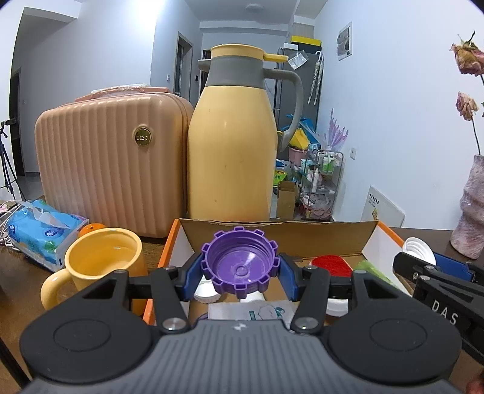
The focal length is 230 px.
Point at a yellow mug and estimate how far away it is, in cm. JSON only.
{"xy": [99, 267], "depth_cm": 24.3}
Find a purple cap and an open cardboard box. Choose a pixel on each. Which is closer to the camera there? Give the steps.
Purple cap: at (240, 265), depth ≈ 15.2 cm
Open cardboard box: at (276, 232), depth ≈ 32.6 cm
Comparison: 15.2 < 32.6
Closer: purple cap
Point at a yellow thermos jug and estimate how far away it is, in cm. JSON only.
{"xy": [233, 145], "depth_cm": 29.8}
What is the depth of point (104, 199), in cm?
32.7
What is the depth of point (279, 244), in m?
0.336
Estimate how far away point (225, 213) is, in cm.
33.4
